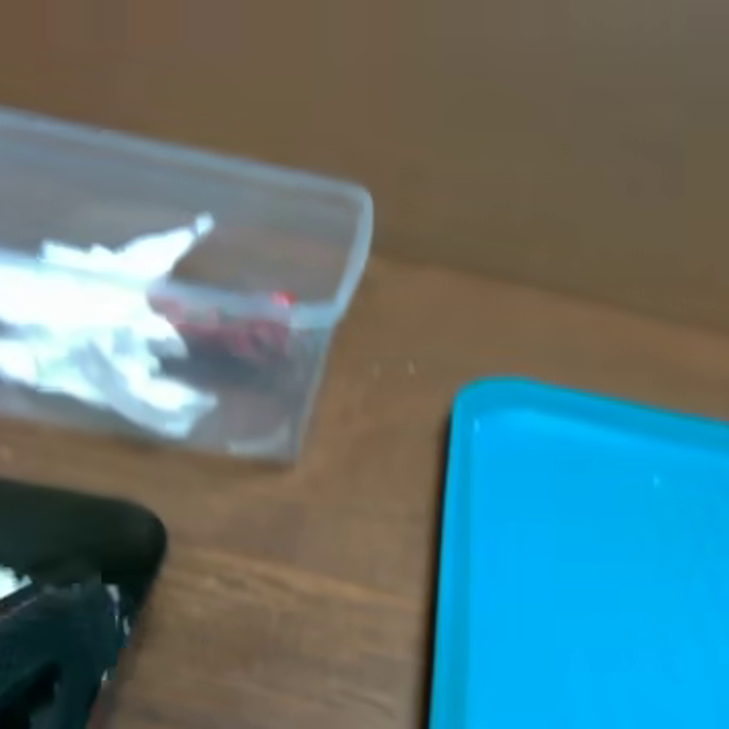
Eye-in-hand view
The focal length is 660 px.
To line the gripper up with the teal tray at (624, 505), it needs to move 11.1 centimetres to the right.
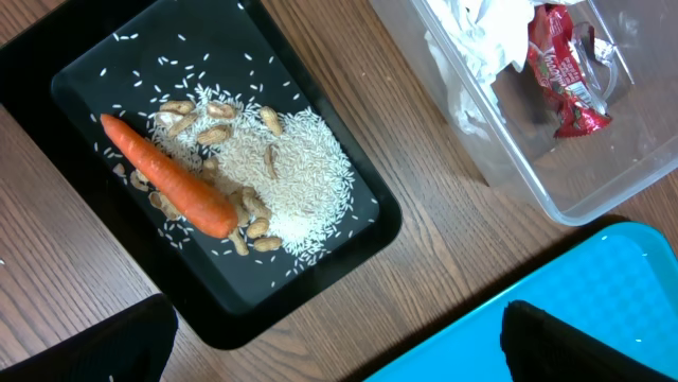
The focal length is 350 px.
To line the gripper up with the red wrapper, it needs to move 16.9 centimetres to the right.
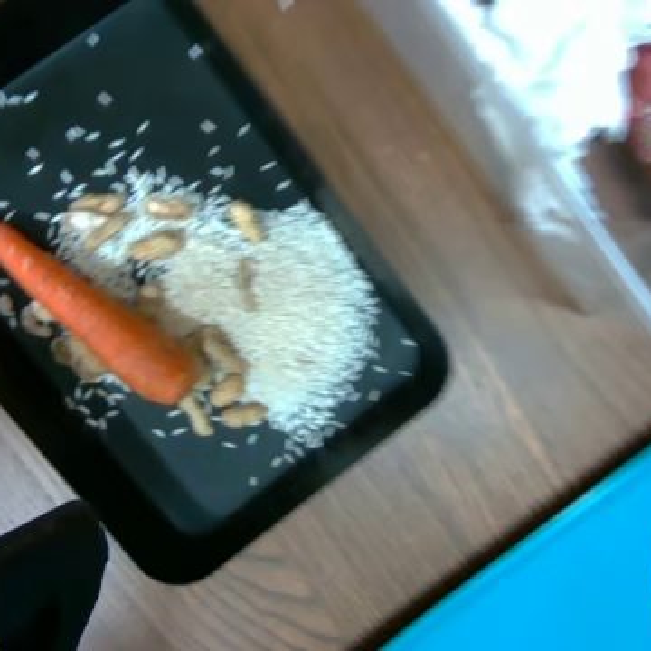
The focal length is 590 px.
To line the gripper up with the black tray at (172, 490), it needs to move 11.8 centimetres to the left.
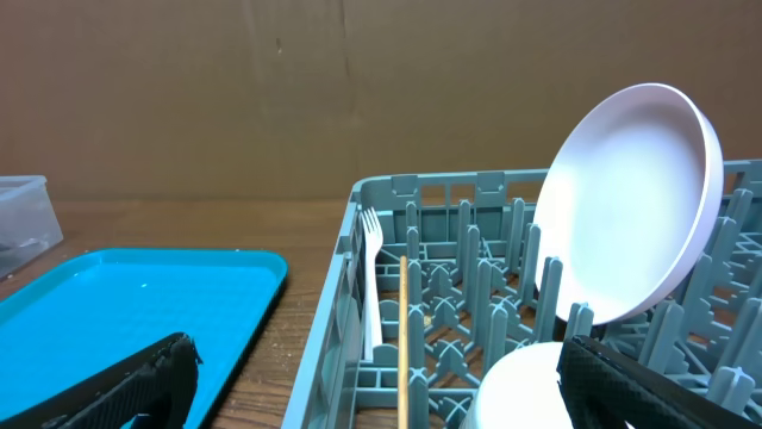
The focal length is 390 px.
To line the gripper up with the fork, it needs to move 0.8 centimetres to the left.
